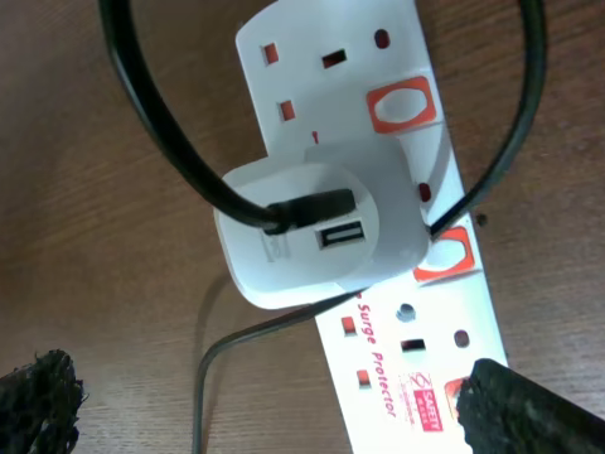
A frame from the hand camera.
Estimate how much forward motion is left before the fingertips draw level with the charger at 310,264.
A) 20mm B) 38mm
B
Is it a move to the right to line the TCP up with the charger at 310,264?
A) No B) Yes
B
